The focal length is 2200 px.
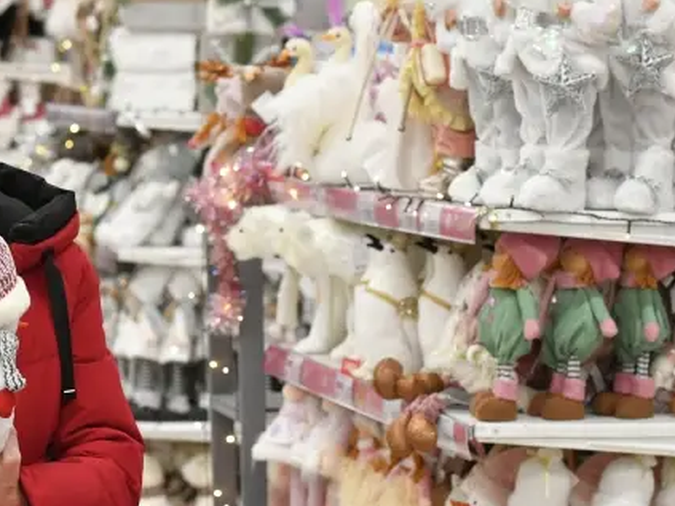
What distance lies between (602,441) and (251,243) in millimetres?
1179

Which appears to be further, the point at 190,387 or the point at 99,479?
the point at 190,387

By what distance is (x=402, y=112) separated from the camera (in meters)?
4.11

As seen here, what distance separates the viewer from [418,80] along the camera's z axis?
3.96 m

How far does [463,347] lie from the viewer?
3755 millimetres

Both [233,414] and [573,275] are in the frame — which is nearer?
[573,275]

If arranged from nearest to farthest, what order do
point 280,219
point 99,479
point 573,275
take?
point 99,479
point 573,275
point 280,219

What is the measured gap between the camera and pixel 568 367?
362cm

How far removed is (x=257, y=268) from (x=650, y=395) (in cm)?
133

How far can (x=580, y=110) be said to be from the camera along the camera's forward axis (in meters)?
3.63

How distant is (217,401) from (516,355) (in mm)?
1570

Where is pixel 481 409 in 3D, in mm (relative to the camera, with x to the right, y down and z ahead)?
(232, 253, 3574)

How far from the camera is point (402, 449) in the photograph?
3.71 metres

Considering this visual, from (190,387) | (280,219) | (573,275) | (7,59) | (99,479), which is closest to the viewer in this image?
(99,479)

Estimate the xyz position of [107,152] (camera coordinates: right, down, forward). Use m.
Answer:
(-0.72, -0.31, 6.87)

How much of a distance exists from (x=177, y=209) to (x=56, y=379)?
373cm

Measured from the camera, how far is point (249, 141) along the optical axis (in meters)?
5.13

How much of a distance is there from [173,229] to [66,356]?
3.69m

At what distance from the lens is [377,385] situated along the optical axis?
12.9 ft

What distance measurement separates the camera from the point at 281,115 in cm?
458

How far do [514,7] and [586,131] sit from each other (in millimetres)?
237

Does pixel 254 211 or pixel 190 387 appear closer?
pixel 254 211

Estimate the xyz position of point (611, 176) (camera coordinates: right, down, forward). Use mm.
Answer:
(455, -127, 3689)
